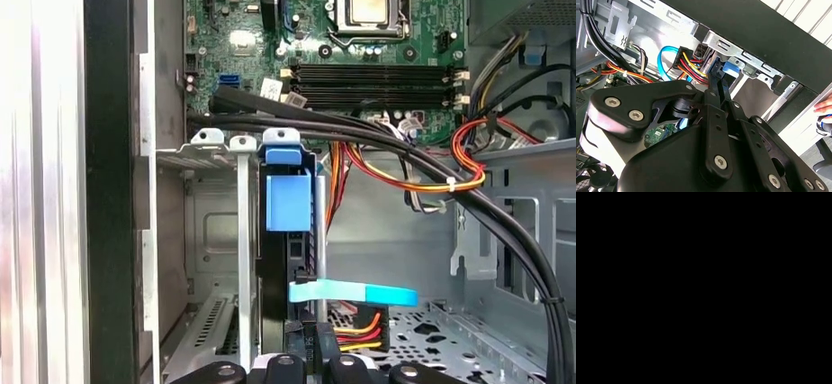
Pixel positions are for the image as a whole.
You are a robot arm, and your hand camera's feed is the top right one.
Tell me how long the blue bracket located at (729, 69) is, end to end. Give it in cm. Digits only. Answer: 1.6
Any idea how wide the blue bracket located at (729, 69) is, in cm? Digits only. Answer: 1.0
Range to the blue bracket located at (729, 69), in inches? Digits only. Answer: 6.0
